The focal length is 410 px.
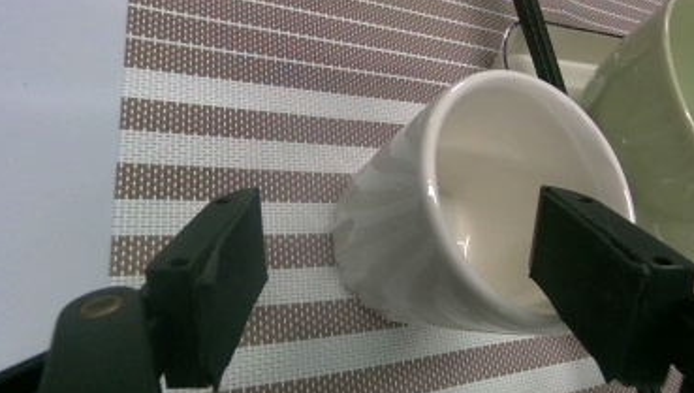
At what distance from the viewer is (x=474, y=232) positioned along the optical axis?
15.5 cm

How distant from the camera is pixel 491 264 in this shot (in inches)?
5.51

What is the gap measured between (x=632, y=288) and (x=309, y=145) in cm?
11.1

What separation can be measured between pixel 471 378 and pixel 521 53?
15.7cm

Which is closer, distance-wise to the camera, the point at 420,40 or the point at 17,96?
the point at 17,96

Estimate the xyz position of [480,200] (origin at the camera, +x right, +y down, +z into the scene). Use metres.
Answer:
(0.049, 0.001, 0.150)

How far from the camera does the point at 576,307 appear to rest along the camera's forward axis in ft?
0.26

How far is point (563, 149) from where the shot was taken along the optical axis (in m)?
0.11

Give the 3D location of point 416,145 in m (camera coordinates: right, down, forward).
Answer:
(0.015, -0.011, 0.089)

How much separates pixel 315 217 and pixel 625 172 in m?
0.12

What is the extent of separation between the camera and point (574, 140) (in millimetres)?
111

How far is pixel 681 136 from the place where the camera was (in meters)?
0.13

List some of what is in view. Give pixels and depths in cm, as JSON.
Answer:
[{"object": "brown-and-white striped woven mat", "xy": [271, 83], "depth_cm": 15.3}]

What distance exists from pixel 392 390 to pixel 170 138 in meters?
0.11

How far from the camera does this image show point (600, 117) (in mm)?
164

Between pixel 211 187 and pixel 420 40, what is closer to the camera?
pixel 211 187

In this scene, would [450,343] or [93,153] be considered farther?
[450,343]

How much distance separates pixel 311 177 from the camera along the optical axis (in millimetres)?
148
